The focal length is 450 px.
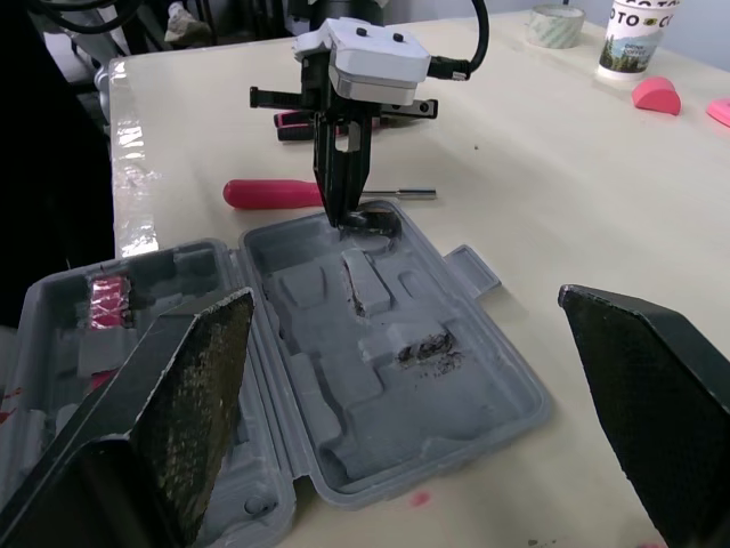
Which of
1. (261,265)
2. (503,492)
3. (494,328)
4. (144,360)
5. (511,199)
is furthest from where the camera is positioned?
(511,199)

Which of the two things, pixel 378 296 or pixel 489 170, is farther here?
pixel 489 170

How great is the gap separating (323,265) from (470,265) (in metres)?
0.10

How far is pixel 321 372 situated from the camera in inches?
9.77

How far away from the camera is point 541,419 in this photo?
219mm

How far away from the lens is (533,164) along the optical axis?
425 mm

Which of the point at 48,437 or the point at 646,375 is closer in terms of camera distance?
the point at 646,375

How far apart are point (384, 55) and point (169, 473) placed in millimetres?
198

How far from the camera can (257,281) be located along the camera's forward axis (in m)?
0.28

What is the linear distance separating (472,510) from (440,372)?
7.3 centimetres

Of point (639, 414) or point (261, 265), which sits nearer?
point (639, 414)

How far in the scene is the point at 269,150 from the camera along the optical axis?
44.5 cm

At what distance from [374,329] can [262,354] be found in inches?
2.72

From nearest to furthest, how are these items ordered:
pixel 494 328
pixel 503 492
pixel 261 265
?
1. pixel 503 492
2. pixel 494 328
3. pixel 261 265

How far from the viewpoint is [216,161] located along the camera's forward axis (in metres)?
0.43

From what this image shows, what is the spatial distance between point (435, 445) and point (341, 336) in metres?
0.09

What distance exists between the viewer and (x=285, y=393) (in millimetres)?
229

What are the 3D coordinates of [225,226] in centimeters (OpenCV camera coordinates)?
(-11.3, -4.1, 35.6)

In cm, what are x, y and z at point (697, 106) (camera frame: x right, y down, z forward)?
(39.5, -20.5, 53.0)

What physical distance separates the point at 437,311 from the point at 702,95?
1.717 feet

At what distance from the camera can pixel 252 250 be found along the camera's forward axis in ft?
1.01

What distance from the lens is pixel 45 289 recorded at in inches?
10.81

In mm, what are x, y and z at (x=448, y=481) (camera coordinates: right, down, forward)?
(38, 94, 207)
